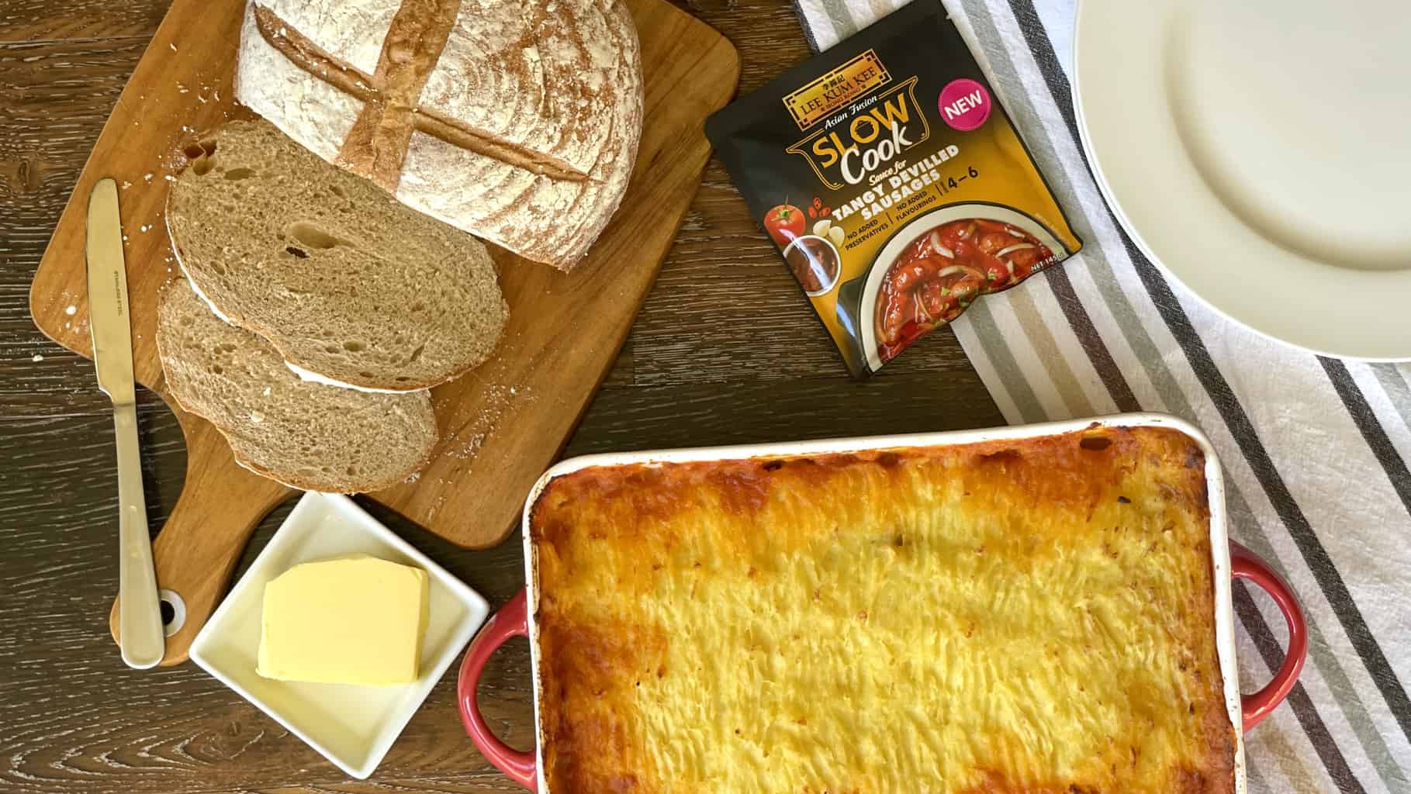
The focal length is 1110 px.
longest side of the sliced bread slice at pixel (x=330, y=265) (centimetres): 15
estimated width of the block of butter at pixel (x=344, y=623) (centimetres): 7
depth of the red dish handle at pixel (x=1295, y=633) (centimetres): 46
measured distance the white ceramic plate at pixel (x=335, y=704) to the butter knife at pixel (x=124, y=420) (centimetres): 16
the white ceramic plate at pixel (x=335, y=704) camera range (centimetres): 50
